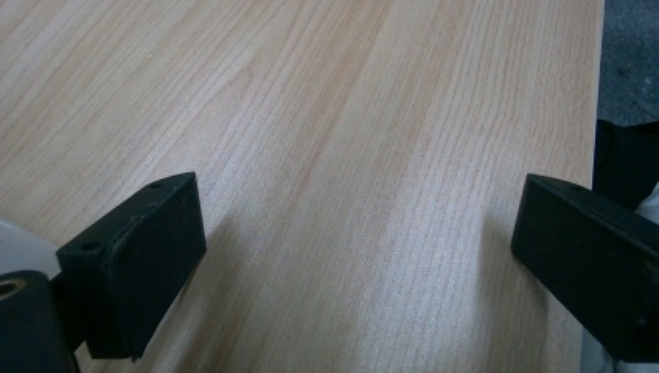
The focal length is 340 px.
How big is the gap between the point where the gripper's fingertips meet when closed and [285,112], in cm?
4.2

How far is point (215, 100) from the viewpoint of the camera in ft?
0.395

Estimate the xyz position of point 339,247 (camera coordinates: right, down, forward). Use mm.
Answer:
(3, 18, 99)

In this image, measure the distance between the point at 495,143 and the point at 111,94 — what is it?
0.138 meters

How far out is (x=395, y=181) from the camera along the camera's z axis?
0.354 ft

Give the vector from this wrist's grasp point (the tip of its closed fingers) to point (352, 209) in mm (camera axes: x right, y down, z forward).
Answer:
(-3, -1, -9)

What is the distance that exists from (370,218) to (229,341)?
2.05 inches

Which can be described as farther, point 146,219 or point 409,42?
point 409,42

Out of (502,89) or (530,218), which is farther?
(502,89)

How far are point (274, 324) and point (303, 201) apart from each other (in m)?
0.036

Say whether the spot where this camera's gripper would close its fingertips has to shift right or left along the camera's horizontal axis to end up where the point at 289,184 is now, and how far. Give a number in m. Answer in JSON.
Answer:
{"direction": "left", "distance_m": 0.022}

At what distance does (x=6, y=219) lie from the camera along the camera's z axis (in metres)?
0.102

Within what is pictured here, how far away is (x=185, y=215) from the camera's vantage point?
0.078m

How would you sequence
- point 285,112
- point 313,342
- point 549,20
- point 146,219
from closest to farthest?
point 146,219 < point 313,342 < point 285,112 < point 549,20

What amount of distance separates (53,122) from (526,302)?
0.535 feet

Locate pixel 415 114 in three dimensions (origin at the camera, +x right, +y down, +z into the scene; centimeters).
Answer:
(3.0, -2.5, 11.8)

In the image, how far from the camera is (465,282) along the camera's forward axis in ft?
0.315

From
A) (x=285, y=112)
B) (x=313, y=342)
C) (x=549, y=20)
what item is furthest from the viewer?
(x=549, y=20)

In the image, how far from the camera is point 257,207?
0.341 ft

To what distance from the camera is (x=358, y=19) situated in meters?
0.137

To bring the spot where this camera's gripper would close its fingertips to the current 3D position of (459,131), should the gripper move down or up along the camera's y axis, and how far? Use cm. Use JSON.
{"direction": "up", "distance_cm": 2.7}

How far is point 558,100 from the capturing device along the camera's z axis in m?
0.122

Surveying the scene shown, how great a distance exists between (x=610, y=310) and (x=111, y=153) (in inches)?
5.51

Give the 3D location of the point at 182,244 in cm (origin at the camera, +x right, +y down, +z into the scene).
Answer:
(-3.4, 1.3, 7.7)

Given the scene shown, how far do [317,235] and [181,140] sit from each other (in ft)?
0.187

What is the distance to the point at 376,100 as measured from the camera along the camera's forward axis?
121 millimetres

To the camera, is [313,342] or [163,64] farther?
[163,64]
